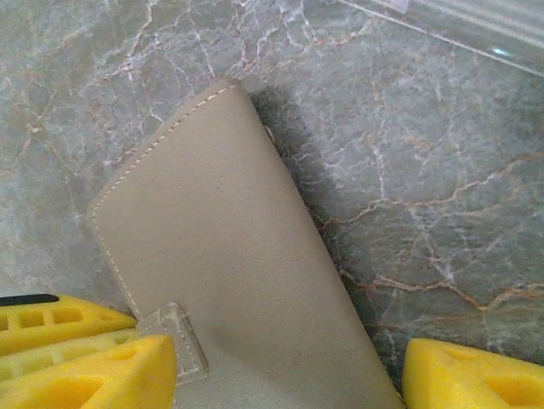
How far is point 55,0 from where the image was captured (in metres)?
0.158

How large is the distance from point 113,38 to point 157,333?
0.103 meters

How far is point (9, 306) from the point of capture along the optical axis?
145 mm

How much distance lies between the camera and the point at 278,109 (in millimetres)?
101

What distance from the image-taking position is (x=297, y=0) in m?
0.093

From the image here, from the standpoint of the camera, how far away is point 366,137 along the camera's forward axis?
88 millimetres

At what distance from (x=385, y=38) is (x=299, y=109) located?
0.027m

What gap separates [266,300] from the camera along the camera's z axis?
0.299 feet

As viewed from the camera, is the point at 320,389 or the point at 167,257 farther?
the point at 167,257

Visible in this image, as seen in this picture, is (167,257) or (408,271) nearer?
(408,271)

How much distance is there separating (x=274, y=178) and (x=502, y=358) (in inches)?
2.38

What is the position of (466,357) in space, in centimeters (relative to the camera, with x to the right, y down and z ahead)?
(4.0, 3.1, 7.5)

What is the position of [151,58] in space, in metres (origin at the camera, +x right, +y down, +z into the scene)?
(-0.040, -0.048, 0.128)

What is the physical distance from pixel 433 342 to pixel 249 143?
0.201 feet

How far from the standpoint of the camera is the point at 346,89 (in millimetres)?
89

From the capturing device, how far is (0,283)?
0.253 meters

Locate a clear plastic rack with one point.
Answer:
(491, 18)

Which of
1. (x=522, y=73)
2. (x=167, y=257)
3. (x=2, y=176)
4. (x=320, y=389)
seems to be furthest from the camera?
(x=2, y=176)
